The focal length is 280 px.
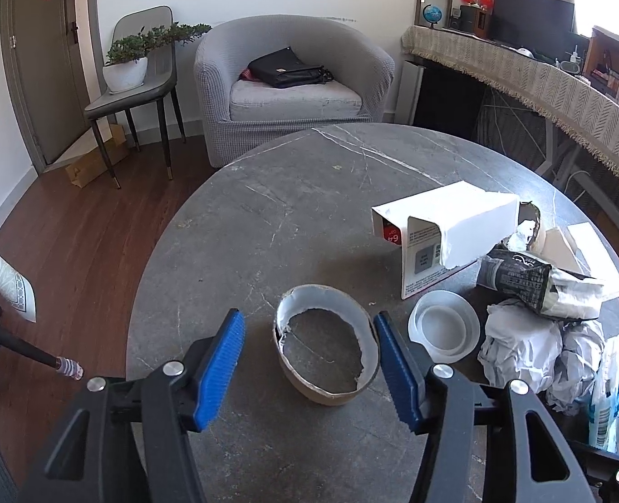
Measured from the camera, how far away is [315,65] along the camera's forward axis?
102.6 centimetres

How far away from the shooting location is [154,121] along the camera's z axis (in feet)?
4.351

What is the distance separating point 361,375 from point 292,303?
1.89 inches

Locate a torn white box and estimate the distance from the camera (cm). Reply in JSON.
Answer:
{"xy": [450, 220], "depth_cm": 11.1}

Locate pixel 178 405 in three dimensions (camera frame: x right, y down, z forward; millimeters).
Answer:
(-36, 42, 62)

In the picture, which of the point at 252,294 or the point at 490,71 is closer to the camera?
the point at 252,294

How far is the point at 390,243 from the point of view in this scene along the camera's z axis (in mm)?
180

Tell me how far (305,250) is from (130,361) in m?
0.122

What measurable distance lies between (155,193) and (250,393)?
118.9cm

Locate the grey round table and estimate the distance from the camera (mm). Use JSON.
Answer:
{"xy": [263, 215], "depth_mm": 194}

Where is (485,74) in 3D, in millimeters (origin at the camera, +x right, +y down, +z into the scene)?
(708, -699, 780)

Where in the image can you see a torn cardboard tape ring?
(327,390)

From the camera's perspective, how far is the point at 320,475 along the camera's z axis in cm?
8.8

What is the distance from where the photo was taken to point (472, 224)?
11.5cm

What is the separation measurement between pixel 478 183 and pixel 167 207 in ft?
3.489

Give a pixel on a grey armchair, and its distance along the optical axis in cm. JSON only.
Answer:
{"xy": [295, 93], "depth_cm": 88.5}

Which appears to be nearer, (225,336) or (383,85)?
(225,336)

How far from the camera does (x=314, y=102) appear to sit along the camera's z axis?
34.53 inches

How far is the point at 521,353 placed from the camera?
0.089 meters

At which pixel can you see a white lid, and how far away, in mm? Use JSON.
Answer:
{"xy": [443, 324], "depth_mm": 138}

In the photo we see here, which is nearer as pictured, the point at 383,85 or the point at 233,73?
the point at 383,85

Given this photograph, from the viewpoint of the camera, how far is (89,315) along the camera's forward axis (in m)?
0.655
